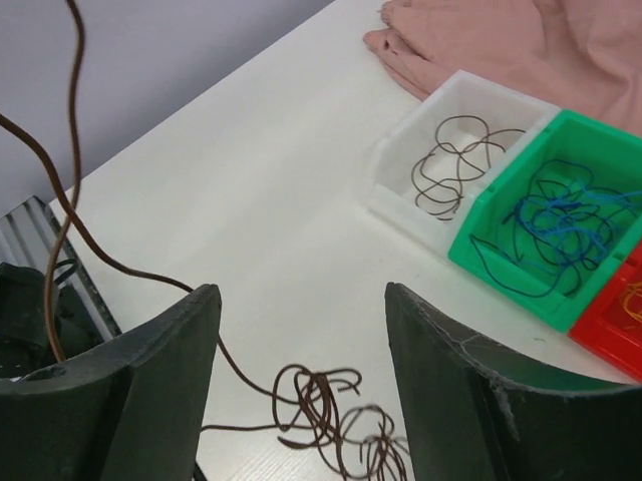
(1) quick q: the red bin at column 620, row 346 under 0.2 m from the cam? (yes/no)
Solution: no
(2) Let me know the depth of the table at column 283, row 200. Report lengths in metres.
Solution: about 0.546 m
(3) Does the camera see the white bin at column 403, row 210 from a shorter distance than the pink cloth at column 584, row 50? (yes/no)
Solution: yes
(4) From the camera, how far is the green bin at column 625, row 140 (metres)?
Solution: about 0.400 m
